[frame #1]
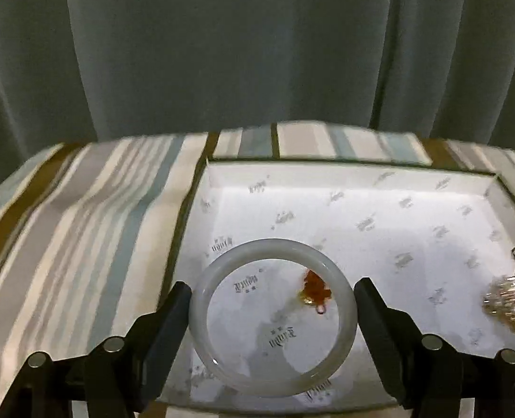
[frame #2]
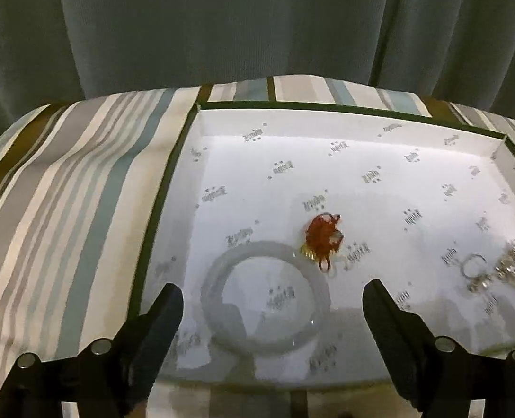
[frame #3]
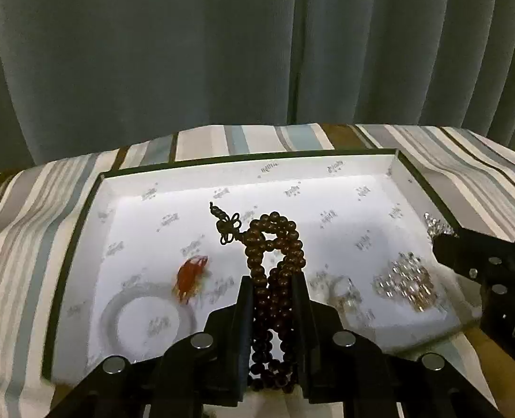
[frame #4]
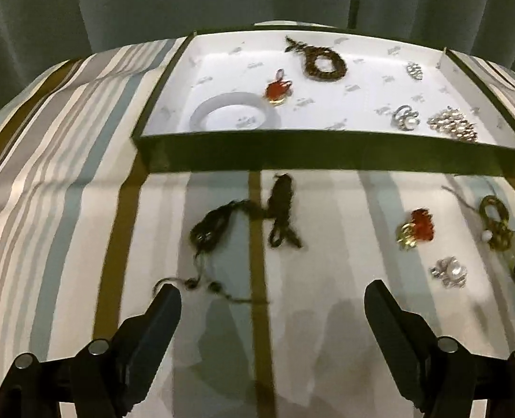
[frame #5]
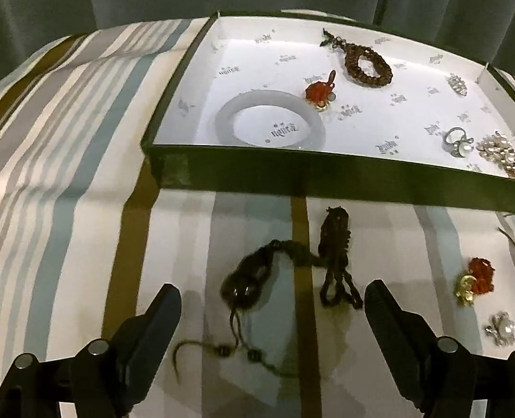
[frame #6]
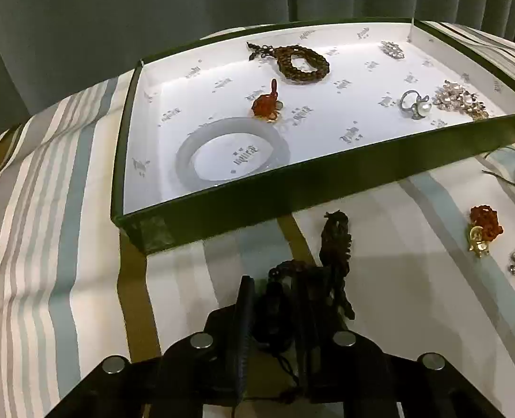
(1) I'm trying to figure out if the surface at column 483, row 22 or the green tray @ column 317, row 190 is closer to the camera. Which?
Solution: the green tray @ column 317, row 190
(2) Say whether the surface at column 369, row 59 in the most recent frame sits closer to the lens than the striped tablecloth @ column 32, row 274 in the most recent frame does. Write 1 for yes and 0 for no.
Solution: 0
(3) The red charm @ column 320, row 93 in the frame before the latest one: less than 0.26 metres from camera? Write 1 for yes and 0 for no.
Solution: 1
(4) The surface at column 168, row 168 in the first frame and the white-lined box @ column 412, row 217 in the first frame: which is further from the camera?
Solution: the surface at column 168, row 168 in the first frame
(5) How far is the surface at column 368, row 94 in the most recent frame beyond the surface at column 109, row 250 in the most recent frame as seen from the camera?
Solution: 0.063 metres
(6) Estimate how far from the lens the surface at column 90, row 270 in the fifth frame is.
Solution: 0.129 metres
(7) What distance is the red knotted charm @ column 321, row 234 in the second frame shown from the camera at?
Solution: 0.175 metres
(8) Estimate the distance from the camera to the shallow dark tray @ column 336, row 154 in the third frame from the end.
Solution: 0.181 metres
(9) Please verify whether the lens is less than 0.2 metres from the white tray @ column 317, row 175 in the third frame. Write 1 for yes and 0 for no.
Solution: 0
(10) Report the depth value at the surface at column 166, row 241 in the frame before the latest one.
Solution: 0.139 metres
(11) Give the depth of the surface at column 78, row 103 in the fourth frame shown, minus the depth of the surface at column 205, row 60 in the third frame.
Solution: -0.255 metres
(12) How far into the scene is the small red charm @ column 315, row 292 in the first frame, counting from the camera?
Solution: 0.186 metres
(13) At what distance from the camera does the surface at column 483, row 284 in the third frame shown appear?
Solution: 0.089 metres
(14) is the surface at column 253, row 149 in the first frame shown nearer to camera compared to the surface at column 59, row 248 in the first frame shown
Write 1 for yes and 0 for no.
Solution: 0
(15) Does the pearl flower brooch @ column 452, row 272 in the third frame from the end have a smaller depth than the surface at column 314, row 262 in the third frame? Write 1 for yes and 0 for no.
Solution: 1
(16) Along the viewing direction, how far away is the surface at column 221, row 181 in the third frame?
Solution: 0.295 metres
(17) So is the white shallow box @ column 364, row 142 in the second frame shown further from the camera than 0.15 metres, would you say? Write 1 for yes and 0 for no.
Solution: 1
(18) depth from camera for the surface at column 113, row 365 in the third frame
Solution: 0.062 metres
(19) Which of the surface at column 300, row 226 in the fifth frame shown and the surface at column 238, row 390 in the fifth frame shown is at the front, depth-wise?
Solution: the surface at column 238, row 390 in the fifth frame shown
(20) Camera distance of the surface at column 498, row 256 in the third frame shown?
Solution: 0.105 metres
